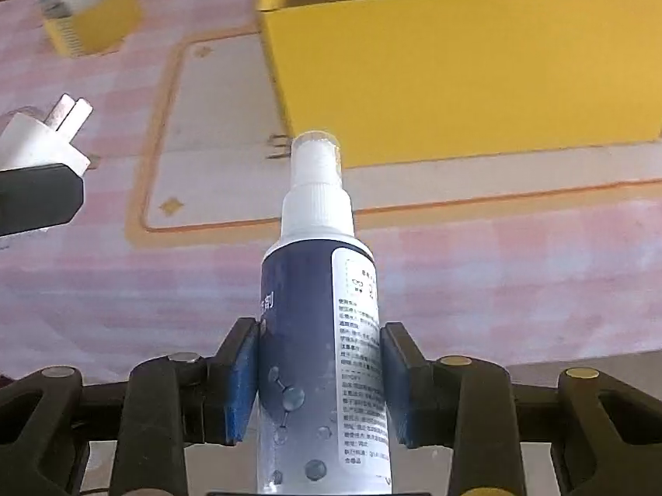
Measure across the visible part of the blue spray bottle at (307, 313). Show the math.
True size ≈ 2.8 cm
Endpoints: (260, 315), (379, 312)
Size in the image = sqrt((379 - 260)^2 + (315 - 312)^2) = 119 px
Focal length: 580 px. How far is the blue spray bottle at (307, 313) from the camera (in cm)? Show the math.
Distance from the camera = focal length * true size / size in the image = 580 * 2.8 / 119 = 13.6 cm
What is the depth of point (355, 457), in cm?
10.9
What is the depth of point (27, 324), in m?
0.382
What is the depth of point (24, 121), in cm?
16.8
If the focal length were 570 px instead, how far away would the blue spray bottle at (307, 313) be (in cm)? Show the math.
Distance from the camera = focal length * true size / size in the image = 570 * 2.8 / 119 = 13.4 cm
